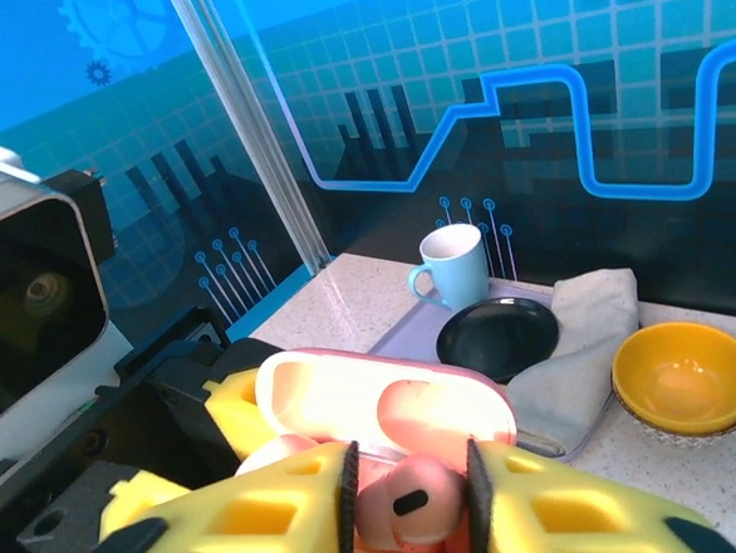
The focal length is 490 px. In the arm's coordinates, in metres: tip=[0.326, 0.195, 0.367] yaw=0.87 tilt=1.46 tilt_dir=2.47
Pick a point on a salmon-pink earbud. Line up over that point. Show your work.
Salmon-pink earbud: pixel (405, 507)
Spot straight below the gripper: (411, 466)
Offset right in the picture ~ -0.001 m
Offset up in the picture ~ -0.008 m
Picture right, in the arm's axes = (cos(yaw), sin(yaw)) = (cos(0.87), sin(0.87)) = (0.645, 0.764)
Picture up, in the arm's axes = (-sin(yaw), cos(yaw)) = (-0.764, 0.645)
Move = offset right * picture right + offset up * picture up = -0.001 * (0.645, 0.764) + (-0.008) * (-0.764, 0.645) = (0.005, -0.006) m
New position = tip + move = (0.326, 0.195) + (0.005, -0.006) = (0.331, 0.189) m
Distance to move = sqrt(0.005**2 + (-0.006)**2) = 0.008 m
Lined up already (within 0.02 m)? 0.008 < 0.02, so yes
